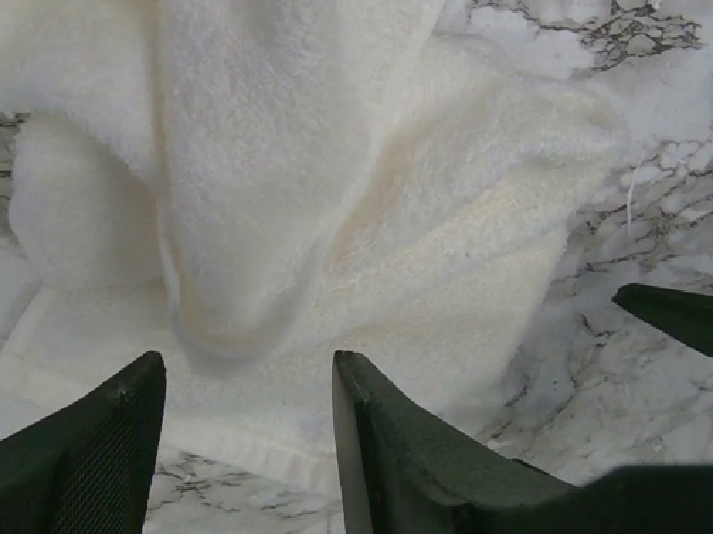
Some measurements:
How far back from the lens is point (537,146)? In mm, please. Estimated at 189 millimetres.
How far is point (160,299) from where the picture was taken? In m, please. Roughly 0.216 metres from the viewpoint.
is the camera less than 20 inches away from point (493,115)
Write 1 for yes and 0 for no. 1
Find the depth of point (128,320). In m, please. Roughly 0.212 metres from the viewpoint.
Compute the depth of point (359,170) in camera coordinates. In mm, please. It's about 185 millimetres away.
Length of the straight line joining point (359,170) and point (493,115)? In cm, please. Just about 4.4 centimetres.
